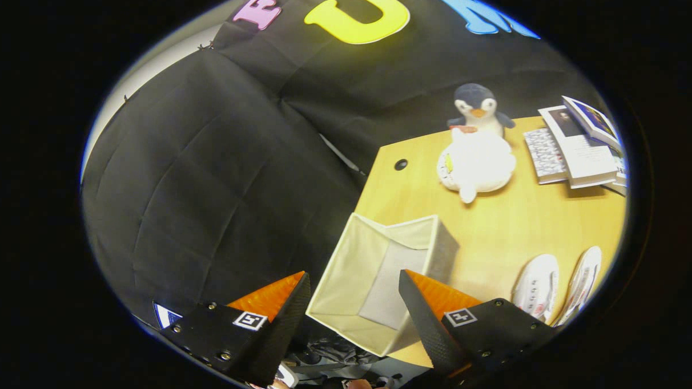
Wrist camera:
Estimate the camera's range to the worktop located at 497,222.
29.0 cm
How much farther from the camera is point 280,166 than point 422,328?
81.4 cm
Need depth of point 256,101 from the camera.
77.8 cm
Which sits in front relative to the camera, point 464,195 or point 386,193?
point 464,195
camera to point 250,133 distance pls
78.7 cm
Checking: how far is point 215,150 from my camera right now?
68.5 cm
